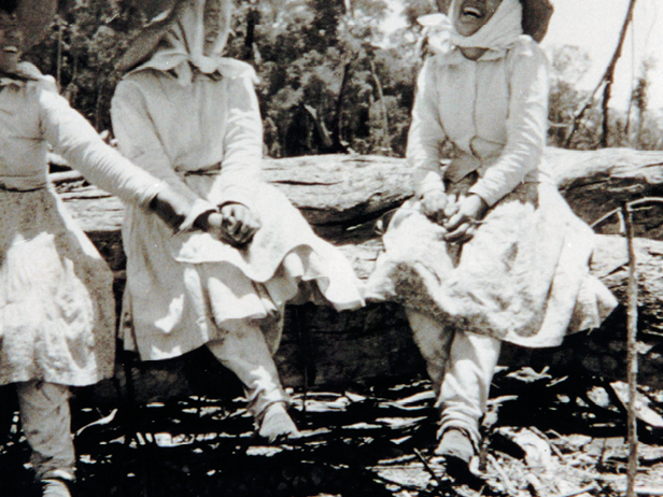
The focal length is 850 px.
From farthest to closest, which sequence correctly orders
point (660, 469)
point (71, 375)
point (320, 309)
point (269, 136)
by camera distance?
point (269, 136)
point (660, 469)
point (320, 309)
point (71, 375)

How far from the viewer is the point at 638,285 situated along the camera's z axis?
3823 millimetres

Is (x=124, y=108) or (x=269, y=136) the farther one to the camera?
(x=269, y=136)

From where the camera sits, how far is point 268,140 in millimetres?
10107

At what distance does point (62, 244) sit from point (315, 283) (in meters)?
1.06

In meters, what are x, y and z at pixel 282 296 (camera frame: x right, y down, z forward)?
(-0.20, 0.19, 3.43)

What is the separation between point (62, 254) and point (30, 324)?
35cm

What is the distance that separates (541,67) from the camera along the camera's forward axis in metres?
3.93

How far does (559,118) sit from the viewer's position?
9.15m

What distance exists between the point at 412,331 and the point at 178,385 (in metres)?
1.04

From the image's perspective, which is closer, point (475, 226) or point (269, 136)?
point (475, 226)

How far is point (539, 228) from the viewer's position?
3.77 m

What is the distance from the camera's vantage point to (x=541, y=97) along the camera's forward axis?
153 inches

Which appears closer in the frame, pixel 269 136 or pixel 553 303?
pixel 553 303

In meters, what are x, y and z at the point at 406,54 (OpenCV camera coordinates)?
(0.93, -2.44, 10.71)

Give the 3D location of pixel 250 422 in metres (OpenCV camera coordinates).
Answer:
(-0.37, 0.80, 3.88)

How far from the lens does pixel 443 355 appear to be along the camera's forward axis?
356cm

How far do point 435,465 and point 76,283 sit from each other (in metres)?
3.64

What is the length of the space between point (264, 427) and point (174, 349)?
1.58 ft

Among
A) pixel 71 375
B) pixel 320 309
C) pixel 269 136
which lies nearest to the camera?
pixel 71 375

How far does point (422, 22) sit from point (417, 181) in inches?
29.8

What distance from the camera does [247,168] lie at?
3.72 metres

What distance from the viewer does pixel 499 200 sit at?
12.6 ft
